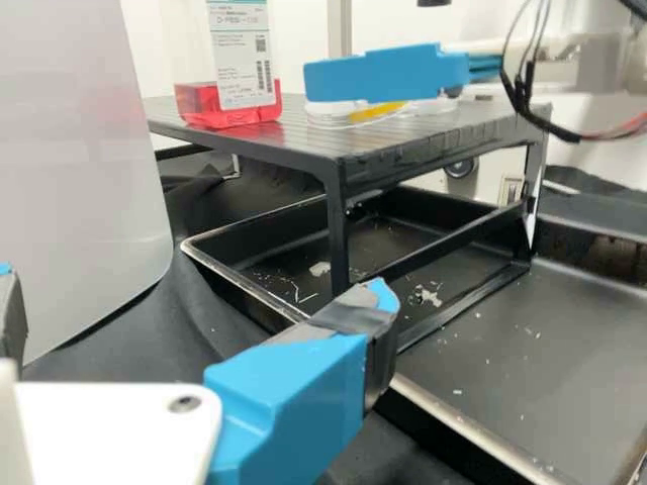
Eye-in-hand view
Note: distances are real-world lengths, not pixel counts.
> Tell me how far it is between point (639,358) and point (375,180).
It's about 0.22 metres.
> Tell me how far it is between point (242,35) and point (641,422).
It's about 0.36 metres.
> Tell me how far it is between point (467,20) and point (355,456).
It's about 0.71 metres.
